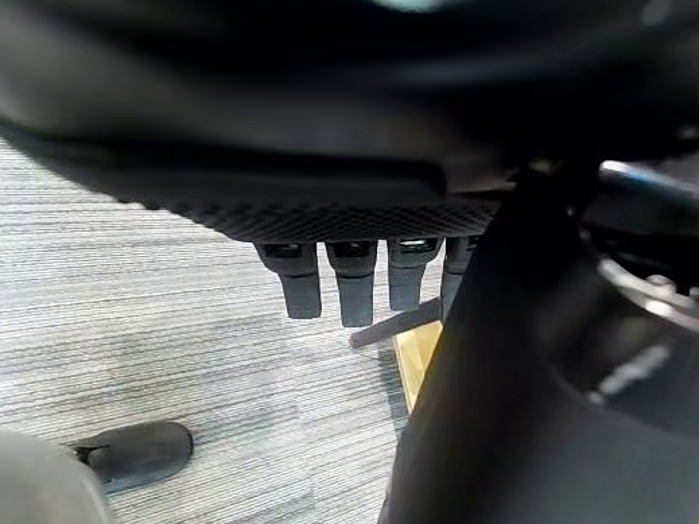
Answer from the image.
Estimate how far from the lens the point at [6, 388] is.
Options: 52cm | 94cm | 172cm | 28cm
52cm
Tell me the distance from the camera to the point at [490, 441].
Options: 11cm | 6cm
6cm
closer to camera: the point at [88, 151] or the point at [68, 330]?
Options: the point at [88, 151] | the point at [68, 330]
the point at [88, 151]
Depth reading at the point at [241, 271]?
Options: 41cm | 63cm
63cm
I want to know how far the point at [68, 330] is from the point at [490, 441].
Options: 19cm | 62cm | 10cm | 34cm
62cm
